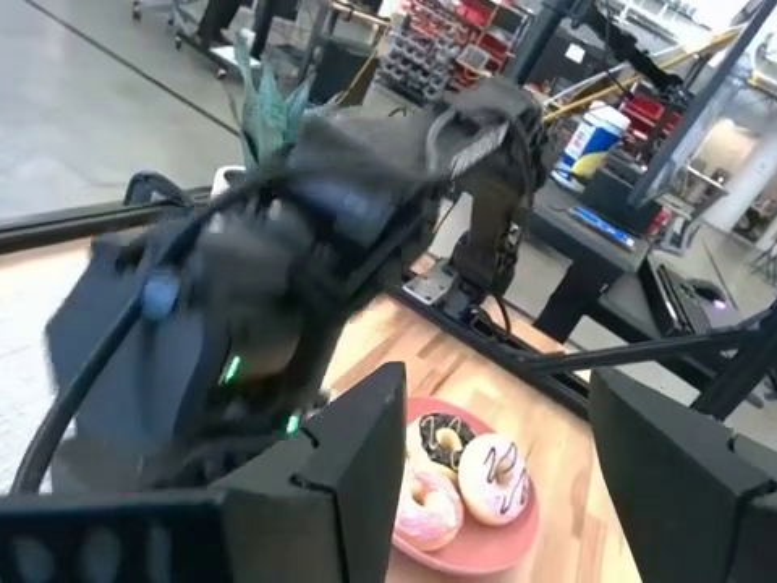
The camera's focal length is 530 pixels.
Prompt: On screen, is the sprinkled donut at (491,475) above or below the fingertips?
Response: below

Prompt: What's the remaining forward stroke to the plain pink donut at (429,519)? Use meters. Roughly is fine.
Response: about 0.25 meters

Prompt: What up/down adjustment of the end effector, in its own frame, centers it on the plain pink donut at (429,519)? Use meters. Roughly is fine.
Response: down: 0.27 meters

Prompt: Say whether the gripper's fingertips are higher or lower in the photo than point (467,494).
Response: higher

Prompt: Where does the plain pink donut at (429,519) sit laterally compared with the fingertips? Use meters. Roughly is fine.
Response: left: 0.03 meters

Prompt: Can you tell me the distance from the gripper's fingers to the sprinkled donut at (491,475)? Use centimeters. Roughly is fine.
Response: about 40 centimeters

